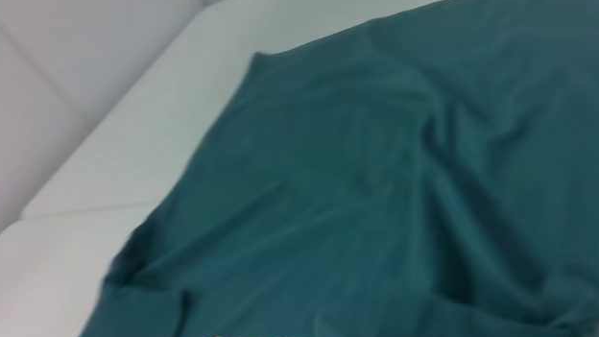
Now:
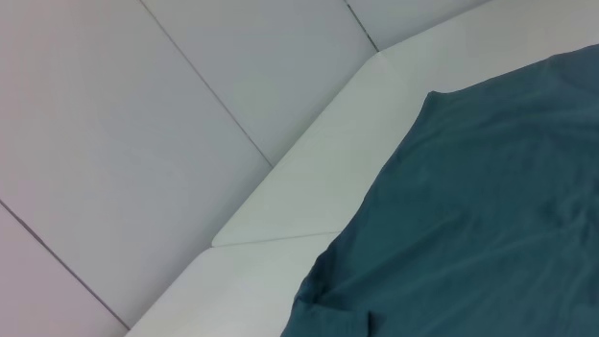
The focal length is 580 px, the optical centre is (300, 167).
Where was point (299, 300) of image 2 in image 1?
[108, 281]
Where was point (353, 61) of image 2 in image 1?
[182, 14]
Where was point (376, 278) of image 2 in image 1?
[194, 253]
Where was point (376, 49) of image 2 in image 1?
[207, 2]
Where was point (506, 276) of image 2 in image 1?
[319, 246]
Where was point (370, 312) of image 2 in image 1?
[185, 291]
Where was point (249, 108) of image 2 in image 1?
[60, 61]
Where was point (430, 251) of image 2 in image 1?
[249, 221]
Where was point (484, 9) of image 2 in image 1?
out of view
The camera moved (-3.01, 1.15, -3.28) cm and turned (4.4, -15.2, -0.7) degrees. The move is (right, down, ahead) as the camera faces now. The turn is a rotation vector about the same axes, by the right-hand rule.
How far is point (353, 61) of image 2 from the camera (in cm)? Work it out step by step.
In image 1: (182, 14)
Lens distortion: small
Without the rotation = (182, 14) rotated by (-4.4, 15.2, 0.7) degrees = (340, 63)
Disparity in x = 340 - 353 = -13 px
Pixels from centre = 340 - 300 = 40 px
Depth = (focal length * move right - pixels from centre * move ahead) / disparity = (580 * (-3.01) - 40 * (-3.28)) / (-13) = (-1745.8 - (-131.2)) / (-13) = -1614.6 / (-13) = 124.2 cm
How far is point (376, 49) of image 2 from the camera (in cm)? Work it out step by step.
In image 1: (207, 2)
Lens distortion: small
Without the rotation = (207, 2) rotated by (-4.4, 15.2, 0.7) degrees = (364, 50)
Disparity in x = 364 - 376 = -12 px
Pixels from centre = 364 - 300 = 64 px
Depth = (focal length * move right - pixels from centre * move ahead) / disparity = (580 * (-3.01) - 64 * (-3.28)) / (-12) = (-1745.8 - (-209.92)) / (-12) = -1535.88 / (-12) = 128.0 cm
